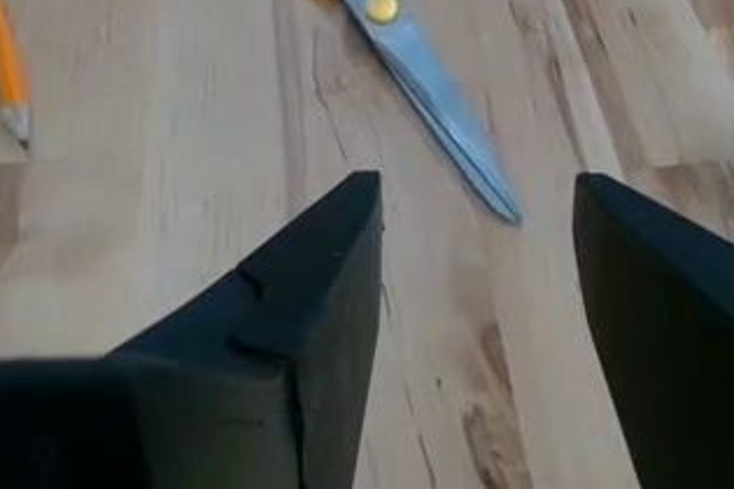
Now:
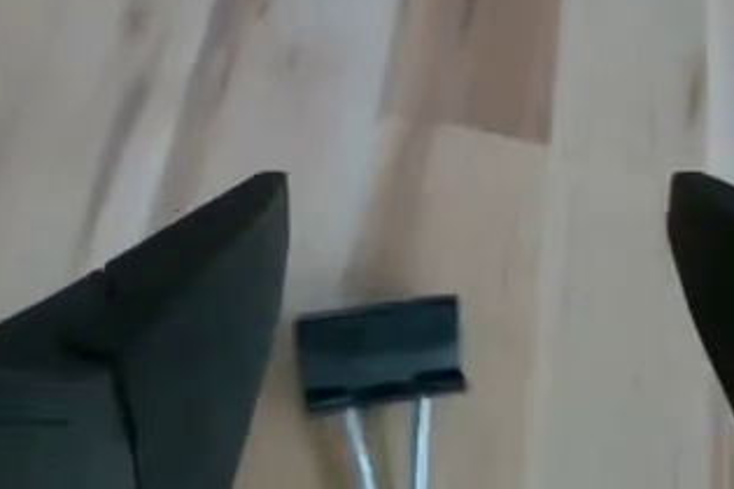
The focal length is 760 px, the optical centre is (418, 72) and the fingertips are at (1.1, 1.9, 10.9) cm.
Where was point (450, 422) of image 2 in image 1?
out of view
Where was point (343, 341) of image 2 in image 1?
out of view
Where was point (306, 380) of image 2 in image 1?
out of view
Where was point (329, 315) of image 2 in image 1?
out of view
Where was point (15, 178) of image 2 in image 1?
[515, 135]
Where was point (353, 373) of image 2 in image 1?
out of view
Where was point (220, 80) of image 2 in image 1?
[596, 41]
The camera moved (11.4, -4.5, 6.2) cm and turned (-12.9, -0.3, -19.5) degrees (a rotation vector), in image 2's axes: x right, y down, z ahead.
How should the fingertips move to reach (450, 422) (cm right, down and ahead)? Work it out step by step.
Same point in image 1: out of view, so can't triangulate
Depth by eye ≈ 15.9 cm
Right of the camera = (x - centre x) * depth / focal length = (450 - 418) * 15.9 / 760 = 0.7 cm
Down from the camera = (y - centre y) * depth / focal length = (422 - 72) * 15.9 / 760 = 7.3 cm
Offset = (right, down, depth) - fingertips = (0.7, 7.3, 15.9) - (1.1, 1.9, 10.9) = (-0.4, 5.4, 5.0) cm
Would the fingertips close on that exact spot? no
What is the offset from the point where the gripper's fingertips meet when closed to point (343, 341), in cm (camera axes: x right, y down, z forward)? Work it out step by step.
Same point in image 1: out of view, so can't triangulate
Depth by eye ≈ 15.0 cm
Right of the camera = (x - centre x) * depth / focal length = (343 - 418) * 15.0 / 760 = -1.5 cm
Down from the camera = (y - centre y) * depth / focal length = (341 - 72) * 15.0 / 760 = 5.3 cm
Offset = (right, down, depth) - fingertips = (-1.5, 5.3, 15.0) - (1.1, 1.9, 10.9) = (-2.6, 3.4, 4.1) cm
Would the fingertips close on that exact spot? no
